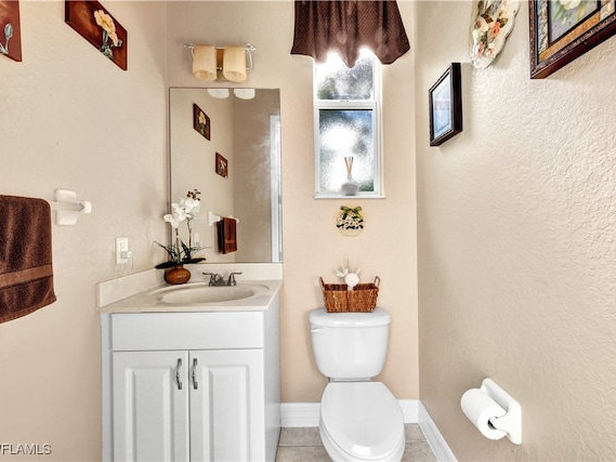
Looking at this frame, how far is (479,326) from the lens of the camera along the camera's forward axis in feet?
3.86

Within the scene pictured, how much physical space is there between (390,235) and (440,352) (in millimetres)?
702

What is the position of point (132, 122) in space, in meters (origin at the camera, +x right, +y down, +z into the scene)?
(-0.86, -0.53, 1.63)

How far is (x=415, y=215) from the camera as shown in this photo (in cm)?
194

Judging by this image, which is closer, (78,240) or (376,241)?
(78,240)

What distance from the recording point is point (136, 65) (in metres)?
1.67

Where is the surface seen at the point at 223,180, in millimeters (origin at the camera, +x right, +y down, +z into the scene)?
(-514, -313, 2010)

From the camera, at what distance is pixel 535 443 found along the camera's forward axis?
86 centimetres

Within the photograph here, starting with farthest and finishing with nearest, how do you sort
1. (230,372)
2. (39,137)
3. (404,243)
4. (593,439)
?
1. (404,243)
2. (230,372)
3. (39,137)
4. (593,439)

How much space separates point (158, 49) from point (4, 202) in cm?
141

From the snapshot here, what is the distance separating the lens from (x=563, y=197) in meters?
0.76

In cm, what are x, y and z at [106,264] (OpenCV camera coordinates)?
(-85, 14, 141)

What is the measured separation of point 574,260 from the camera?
0.72 metres

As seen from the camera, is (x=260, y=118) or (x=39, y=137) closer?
(x=39, y=137)

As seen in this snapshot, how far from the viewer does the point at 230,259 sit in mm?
1998

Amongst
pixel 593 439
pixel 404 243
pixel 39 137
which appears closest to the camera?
pixel 593 439

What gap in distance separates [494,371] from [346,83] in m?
1.73

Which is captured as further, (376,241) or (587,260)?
(376,241)

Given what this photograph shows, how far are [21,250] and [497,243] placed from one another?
56.1 inches

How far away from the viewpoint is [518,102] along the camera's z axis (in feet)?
3.03

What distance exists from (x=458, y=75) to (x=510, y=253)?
0.77m

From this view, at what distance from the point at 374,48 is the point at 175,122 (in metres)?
1.26

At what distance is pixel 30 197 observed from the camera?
40.4 inches
